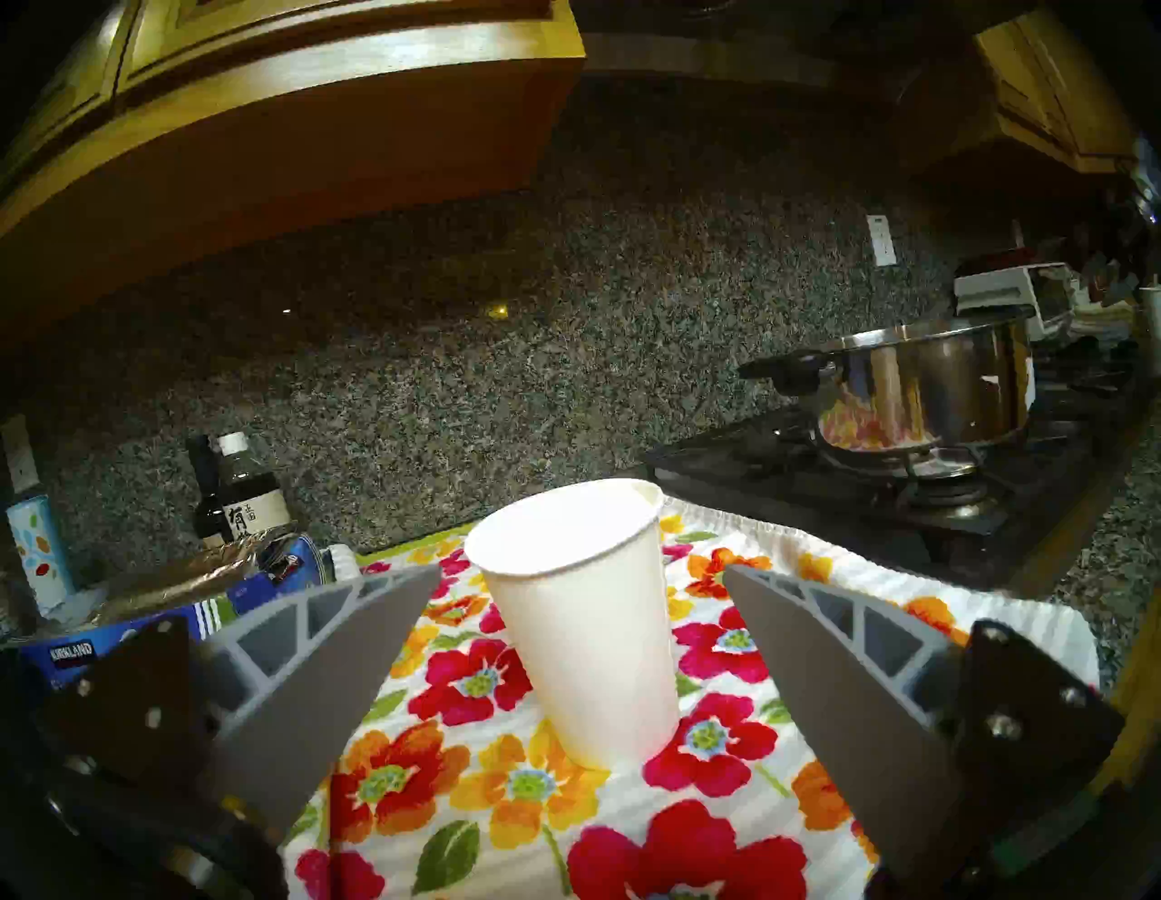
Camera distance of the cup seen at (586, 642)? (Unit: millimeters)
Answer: Approx. 152mm.
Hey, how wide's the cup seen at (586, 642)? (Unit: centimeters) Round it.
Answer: Approx. 6cm.
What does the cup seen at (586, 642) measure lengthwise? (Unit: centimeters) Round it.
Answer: Approx. 12cm.
